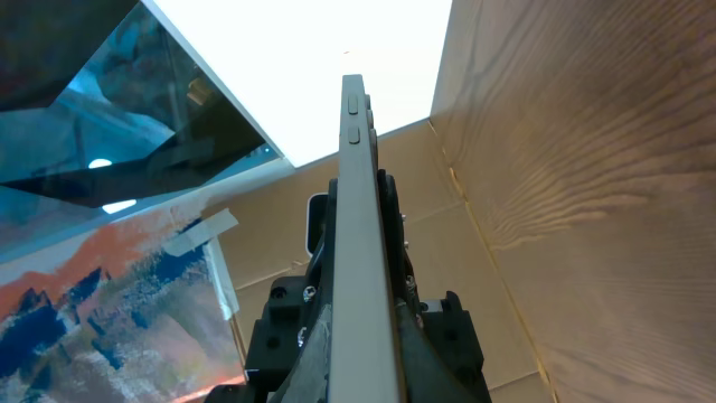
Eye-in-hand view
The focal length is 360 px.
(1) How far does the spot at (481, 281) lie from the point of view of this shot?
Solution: 31.2 inches
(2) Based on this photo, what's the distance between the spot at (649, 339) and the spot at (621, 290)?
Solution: 2.0 inches
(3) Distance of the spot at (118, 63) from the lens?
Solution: 20.5 inches
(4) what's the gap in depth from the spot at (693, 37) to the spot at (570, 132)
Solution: 5.8 inches
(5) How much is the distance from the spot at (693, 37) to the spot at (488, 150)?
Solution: 14.7 inches
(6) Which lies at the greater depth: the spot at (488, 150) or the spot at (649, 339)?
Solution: the spot at (488, 150)
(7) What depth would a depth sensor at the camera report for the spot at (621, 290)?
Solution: 15.0 inches
